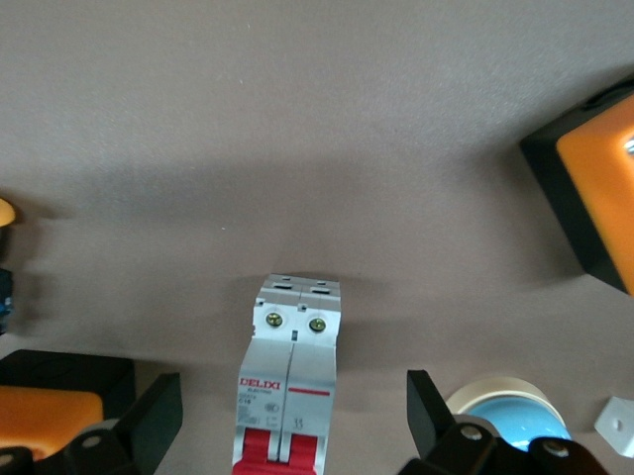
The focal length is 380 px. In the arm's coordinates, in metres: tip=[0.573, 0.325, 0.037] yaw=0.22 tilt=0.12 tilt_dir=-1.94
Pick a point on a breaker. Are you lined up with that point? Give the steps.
Breaker: at (287, 378)
Going straight down, the gripper lands at: (294, 378)
Offset right in the picture: about 0.000 m
Offset up in the picture: about 0.014 m
Picture right, in the arm's axes = (cos(yaw), sin(yaw)) = (cos(0.22), sin(0.22)) = (0.976, 0.218)
Picture up, in the arm's axes = (-sin(yaw), cos(yaw)) = (-0.218, 0.976)
Move = offset right * picture right + offset up * picture up = 0.000 * (0.976, 0.218) + 0.014 * (-0.218, 0.976) = (-0.003, 0.014) m
Goal = tip + move = (0.573, 0.325) + (-0.003, 0.014) = (0.570, 0.339) m
Distance to move = sqrt((-0.003)^2 + 0.014^2) = 0.014 m
Lined up (within 0.02 m)? 0.014 < 0.02, so yes
